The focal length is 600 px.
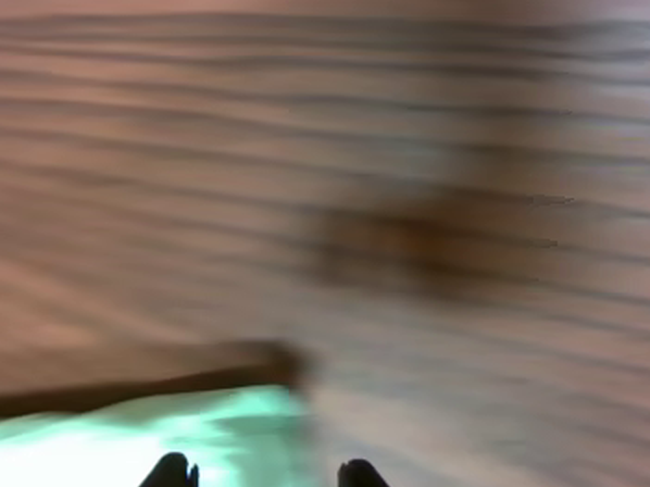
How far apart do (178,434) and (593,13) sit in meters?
0.119

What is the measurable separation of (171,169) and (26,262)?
0.160ft

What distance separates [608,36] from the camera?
0.102 m

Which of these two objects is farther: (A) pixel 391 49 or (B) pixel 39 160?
(B) pixel 39 160

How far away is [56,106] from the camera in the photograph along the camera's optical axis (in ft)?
0.431

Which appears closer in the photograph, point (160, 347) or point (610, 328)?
point (610, 328)

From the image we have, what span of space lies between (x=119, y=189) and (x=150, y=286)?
2.3 centimetres

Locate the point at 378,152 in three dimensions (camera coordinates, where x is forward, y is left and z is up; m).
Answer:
(0.116, -0.010, 0.017)

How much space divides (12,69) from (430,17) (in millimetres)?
92

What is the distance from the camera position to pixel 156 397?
145 millimetres

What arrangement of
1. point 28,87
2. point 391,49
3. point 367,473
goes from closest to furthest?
point 367,473 < point 391,49 < point 28,87

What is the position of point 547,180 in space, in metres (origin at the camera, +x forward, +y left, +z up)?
(0.110, -0.039, 0.011)

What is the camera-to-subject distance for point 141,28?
122 mm

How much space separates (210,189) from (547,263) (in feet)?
0.224

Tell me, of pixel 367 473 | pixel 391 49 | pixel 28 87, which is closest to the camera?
pixel 367 473

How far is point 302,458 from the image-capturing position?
138 millimetres

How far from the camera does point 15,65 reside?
0.431 ft

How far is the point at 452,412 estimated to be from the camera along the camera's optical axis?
0.413 feet

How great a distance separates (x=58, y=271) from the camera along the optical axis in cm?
14.3

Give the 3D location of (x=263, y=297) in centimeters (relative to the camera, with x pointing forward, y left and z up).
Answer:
(13.0, 1.4, -1.2)

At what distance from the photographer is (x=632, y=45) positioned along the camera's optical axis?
10.2 cm
